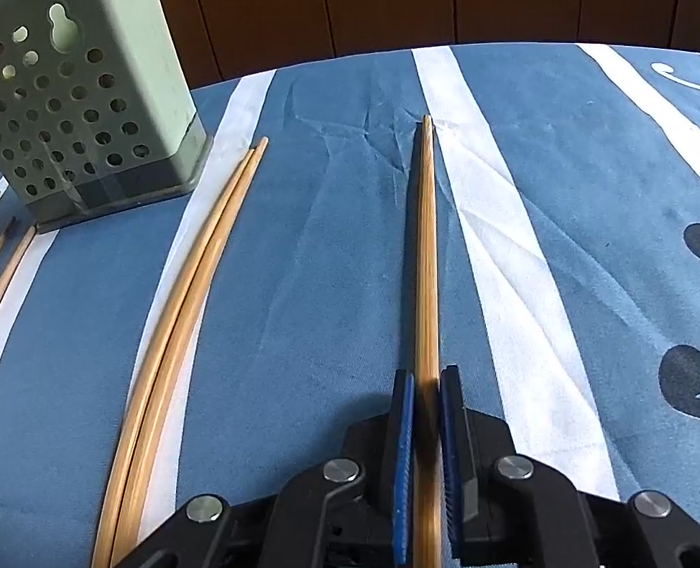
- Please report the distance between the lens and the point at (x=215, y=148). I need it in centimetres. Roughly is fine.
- 25cm
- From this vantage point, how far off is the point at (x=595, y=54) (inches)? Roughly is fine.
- 10in
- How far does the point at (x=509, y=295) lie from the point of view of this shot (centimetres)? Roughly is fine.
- 14cm
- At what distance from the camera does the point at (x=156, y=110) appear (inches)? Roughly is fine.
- 7in
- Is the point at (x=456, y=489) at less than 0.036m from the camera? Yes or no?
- no
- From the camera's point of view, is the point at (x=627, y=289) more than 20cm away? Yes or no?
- no
